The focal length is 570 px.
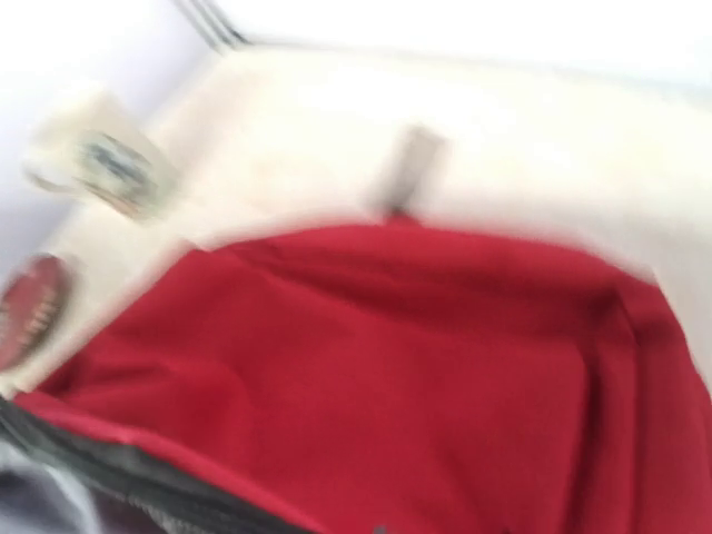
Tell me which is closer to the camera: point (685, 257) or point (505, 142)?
point (685, 257)

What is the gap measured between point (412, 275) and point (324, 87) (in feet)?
1.042

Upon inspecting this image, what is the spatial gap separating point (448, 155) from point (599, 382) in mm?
223

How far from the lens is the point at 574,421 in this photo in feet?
0.773

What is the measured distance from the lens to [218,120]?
0.629 metres

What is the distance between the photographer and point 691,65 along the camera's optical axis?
357mm

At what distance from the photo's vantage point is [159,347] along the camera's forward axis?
0.298 m

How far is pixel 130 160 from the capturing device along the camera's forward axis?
1.749ft

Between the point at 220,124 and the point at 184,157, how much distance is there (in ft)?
0.184

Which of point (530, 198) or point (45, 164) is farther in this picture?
point (45, 164)

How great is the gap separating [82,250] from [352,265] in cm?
43.3

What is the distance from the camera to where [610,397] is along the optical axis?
232 millimetres

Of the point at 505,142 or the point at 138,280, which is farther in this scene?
the point at 138,280

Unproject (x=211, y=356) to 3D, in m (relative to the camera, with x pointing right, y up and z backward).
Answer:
(-0.076, -0.049, -0.305)

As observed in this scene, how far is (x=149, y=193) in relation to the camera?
56.0 centimetres

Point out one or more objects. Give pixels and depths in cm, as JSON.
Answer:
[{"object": "pale mug", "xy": [101, 167], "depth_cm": 51.6}]

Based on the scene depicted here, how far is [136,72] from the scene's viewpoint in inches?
29.69

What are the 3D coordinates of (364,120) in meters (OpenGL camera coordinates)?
(0.012, 0.129, -0.490)
